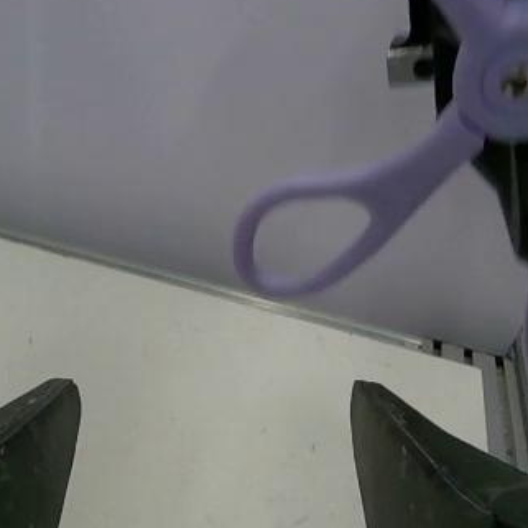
Q1. Please say whether the small purple clip located at [527, 83] lies to the right of the robot's hand. Yes or no?
A1. Yes

Q2. What's the camera depth reading for the small purple clip located at [527, 83]? (Unit: mm)
A2. The camera is 93 millimeters from the small purple clip located at [527, 83].

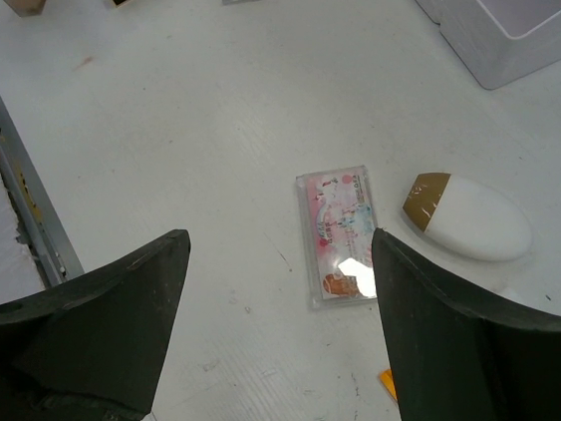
Q3. Please say whether the white multi-compartment box located at [513, 12] lies to the right of the robot's hand. Yes or no?
A3. Yes

Q4. What's the camera depth reading for the white multi-compartment box located at [513, 12]? (Unit: mm)
A4. The camera is 360 millimeters from the white multi-compartment box located at [513, 12].

